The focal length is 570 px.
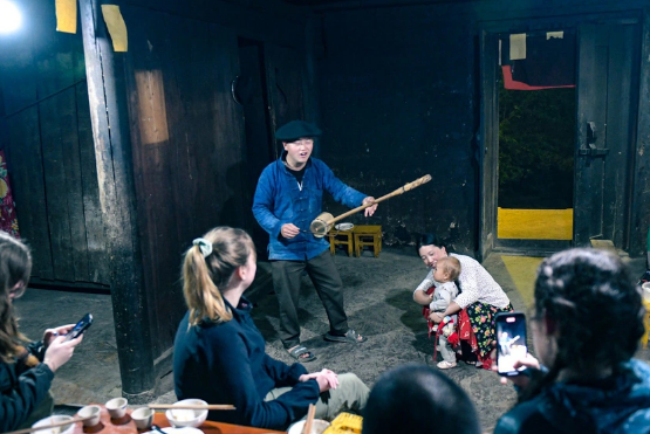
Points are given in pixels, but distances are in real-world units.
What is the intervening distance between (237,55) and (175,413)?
438cm

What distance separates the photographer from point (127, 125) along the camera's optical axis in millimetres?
4267

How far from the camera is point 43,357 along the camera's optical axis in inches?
112

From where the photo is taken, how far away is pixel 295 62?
25.3ft

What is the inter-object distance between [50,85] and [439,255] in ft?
15.8

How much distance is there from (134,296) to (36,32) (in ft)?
12.6

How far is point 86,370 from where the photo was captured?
5.13 metres

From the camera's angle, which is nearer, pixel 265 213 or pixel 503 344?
pixel 503 344

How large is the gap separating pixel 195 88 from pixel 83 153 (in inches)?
84.0

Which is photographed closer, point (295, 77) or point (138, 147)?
point (138, 147)

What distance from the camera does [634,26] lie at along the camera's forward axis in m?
7.41

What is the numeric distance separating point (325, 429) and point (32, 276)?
6.29m

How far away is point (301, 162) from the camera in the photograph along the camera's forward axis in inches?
208

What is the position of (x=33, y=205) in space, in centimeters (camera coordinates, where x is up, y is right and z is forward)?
(15, -363, 703)

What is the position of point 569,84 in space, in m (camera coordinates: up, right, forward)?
(2.32, 4.29, 9.92)

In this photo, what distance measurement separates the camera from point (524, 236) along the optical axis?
9.19m

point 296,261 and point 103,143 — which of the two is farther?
point 296,261

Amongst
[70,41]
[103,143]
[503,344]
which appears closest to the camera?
[503,344]

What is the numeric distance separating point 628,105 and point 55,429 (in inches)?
308

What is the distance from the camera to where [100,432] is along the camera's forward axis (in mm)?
2465

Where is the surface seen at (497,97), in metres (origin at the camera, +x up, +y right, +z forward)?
(1.75, 2.52, 8.28)

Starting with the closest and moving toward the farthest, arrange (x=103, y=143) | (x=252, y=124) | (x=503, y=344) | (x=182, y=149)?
(x=503, y=344) → (x=103, y=143) → (x=182, y=149) → (x=252, y=124)

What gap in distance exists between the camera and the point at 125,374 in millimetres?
4528
